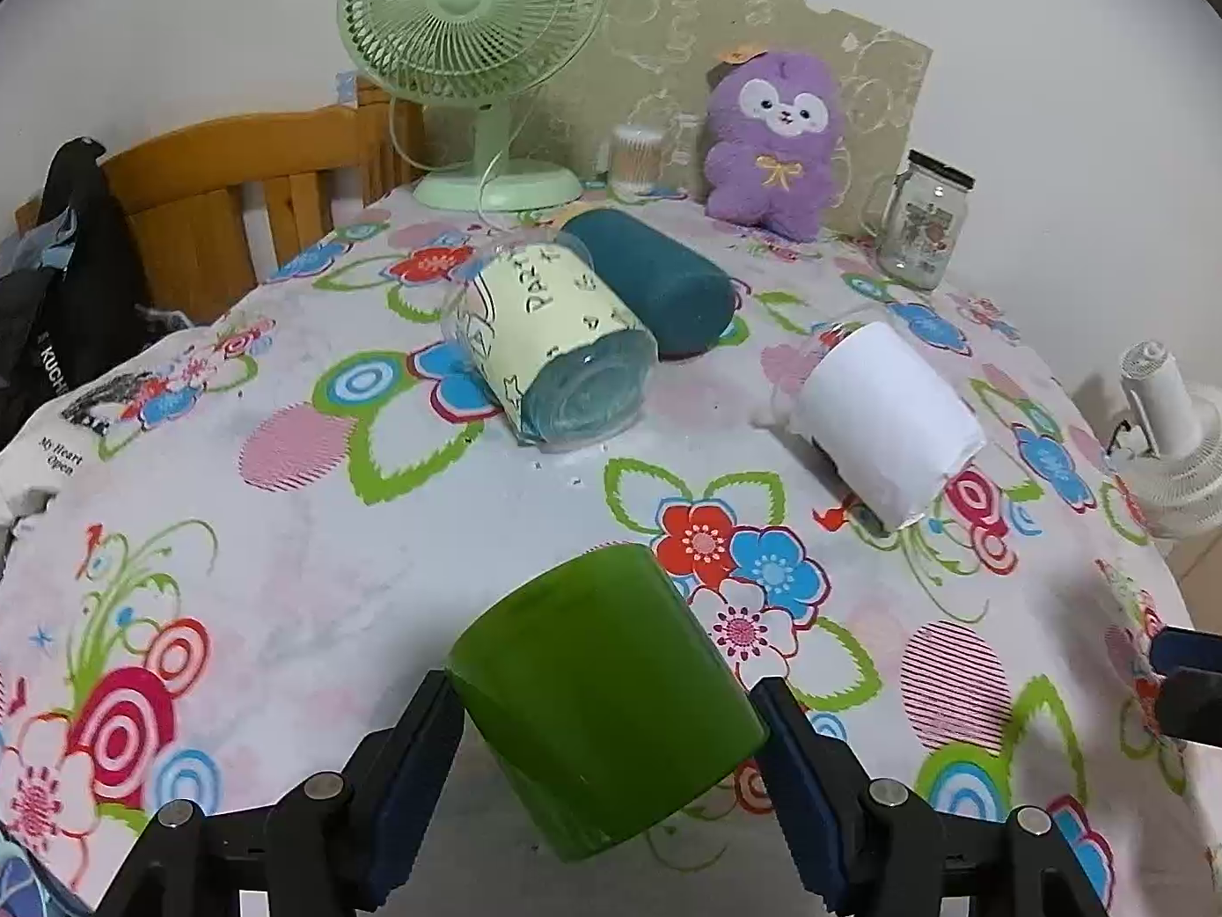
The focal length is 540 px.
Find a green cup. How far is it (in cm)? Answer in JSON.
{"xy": [603, 697], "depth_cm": 8.4}
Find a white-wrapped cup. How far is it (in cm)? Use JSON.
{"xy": [896, 431], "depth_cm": 18.0}
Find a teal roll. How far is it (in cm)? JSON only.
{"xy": [681, 297], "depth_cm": 23.9}
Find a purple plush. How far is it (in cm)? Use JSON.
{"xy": [773, 113], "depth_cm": 38.3}
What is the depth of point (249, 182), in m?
0.509
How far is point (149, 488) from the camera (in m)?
0.185
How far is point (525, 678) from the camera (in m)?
0.088
